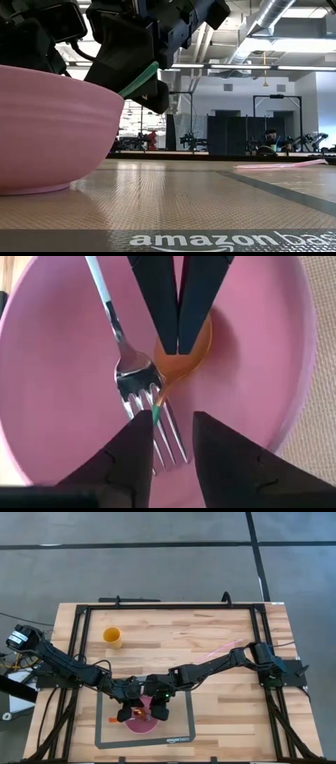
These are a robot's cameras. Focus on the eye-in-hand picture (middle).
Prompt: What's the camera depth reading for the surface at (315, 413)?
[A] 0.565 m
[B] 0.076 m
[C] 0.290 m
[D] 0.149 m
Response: D

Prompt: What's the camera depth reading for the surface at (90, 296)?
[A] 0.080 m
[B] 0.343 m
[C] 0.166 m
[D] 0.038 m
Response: C

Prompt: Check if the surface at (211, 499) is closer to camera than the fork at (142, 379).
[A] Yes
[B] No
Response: A

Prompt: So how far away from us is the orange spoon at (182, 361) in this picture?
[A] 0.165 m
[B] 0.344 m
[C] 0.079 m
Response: A

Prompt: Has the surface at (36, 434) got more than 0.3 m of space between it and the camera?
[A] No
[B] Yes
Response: A

